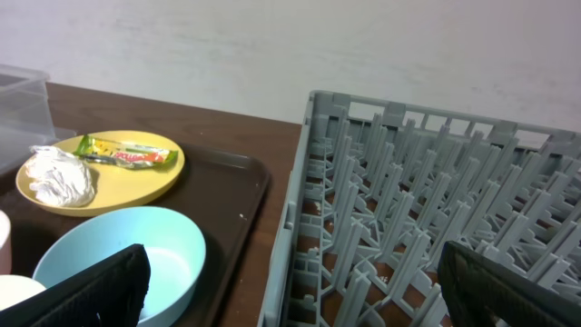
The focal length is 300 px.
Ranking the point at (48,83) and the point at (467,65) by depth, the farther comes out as the point at (48,83).
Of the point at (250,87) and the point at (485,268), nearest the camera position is the point at (485,268).
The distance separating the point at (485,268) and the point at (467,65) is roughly 21.9 in.
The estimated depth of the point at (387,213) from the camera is 14.5 in.
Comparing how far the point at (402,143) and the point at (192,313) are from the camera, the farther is the point at (402,143).
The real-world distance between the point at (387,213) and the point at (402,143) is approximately 6.3 in.
